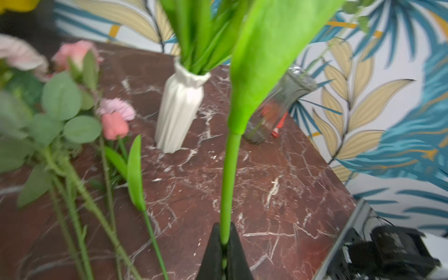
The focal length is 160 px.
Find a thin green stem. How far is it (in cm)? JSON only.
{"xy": [234, 139], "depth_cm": 6.3}
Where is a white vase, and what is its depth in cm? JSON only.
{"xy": [182, 96], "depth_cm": 23.7}
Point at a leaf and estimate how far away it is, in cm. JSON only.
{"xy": [83, 127], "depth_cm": 20.0}
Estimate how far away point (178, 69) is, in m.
0.218
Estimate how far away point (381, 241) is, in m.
0.332
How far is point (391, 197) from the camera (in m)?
0.563
